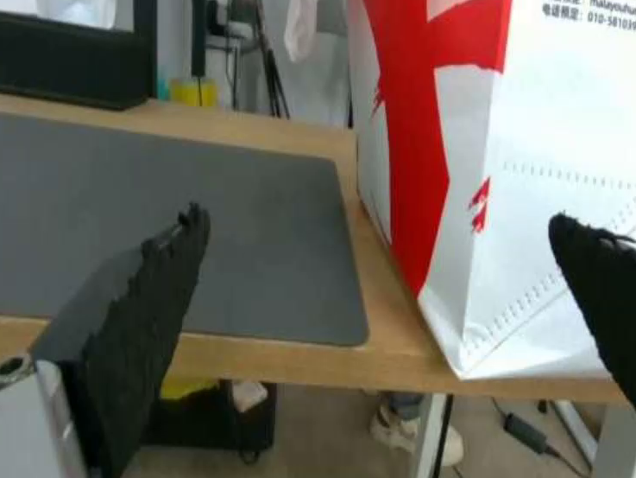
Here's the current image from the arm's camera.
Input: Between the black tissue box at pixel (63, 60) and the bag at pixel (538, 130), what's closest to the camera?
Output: The bag
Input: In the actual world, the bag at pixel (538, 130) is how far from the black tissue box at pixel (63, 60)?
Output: ~72.3 centimetres
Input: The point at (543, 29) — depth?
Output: ~20.0 centimetres
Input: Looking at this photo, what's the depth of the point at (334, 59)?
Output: ~296.1 centimetres
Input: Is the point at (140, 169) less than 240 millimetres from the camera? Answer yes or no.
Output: No
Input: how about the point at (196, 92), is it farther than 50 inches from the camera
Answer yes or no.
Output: No
